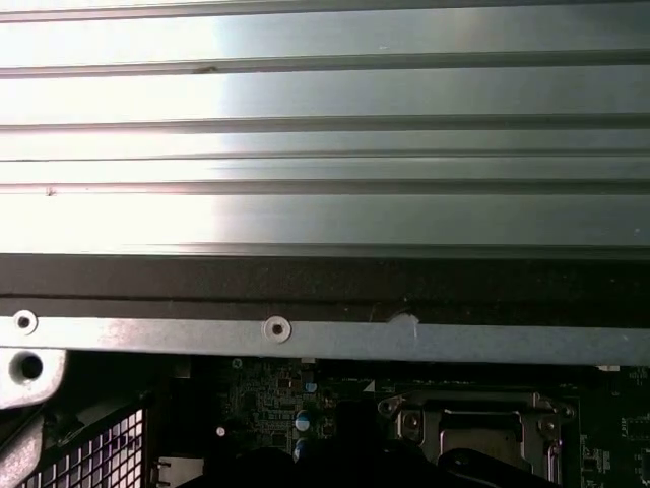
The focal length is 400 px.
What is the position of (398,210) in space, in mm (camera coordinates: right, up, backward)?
(45, 23, -241)

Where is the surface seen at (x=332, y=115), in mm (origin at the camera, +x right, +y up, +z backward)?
(6, 83, -249)

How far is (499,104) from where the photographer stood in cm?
24.1

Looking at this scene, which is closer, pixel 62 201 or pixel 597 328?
pixel 597 328

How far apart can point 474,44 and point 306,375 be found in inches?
8.62

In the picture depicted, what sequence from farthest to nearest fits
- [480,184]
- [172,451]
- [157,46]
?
[157,46], [480,184], [172,451]

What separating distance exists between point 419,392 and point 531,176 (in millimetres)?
140

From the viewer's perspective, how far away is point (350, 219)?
0.24m

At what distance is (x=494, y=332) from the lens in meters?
0.07

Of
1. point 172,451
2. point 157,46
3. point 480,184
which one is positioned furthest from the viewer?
point 157,46

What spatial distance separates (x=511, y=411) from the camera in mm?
208

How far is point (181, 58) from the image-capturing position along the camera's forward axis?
25.8 cm

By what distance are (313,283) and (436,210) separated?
0.598 feet

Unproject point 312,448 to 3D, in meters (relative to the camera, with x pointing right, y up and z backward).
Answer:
(-0.006, -0.107, -0.216)

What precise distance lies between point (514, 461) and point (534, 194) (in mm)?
145

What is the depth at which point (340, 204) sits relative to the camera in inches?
9.65

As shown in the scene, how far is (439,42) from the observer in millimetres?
246

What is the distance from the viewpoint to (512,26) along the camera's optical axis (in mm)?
243

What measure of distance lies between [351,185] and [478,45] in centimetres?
11.6

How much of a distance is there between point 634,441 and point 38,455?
25.9 cm

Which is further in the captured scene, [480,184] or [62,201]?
[62,201]

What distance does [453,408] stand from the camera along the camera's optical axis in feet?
0.69

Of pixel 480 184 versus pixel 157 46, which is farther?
pixel 157 46
